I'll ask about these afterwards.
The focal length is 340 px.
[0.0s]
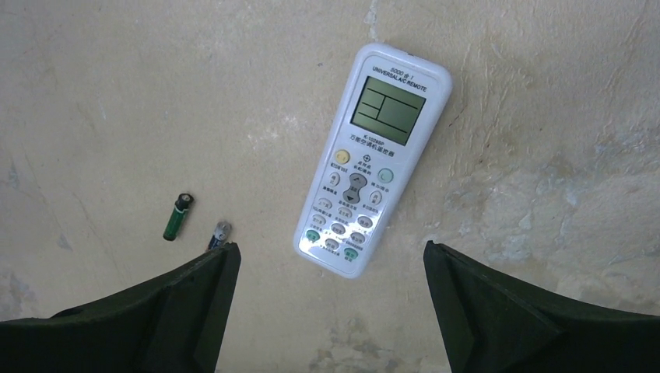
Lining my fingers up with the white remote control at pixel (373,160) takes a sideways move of 2.2 cm to the right.
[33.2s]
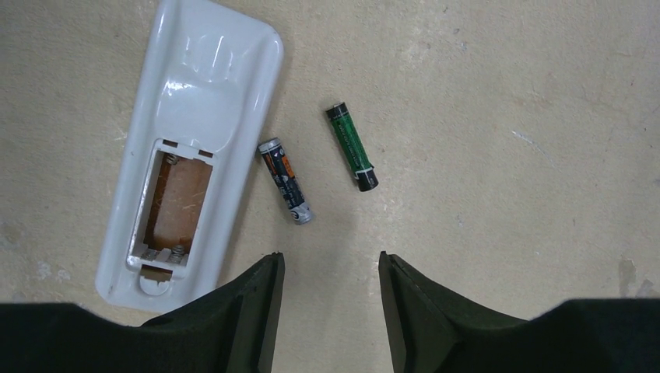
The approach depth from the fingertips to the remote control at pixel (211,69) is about 3.7 cm.
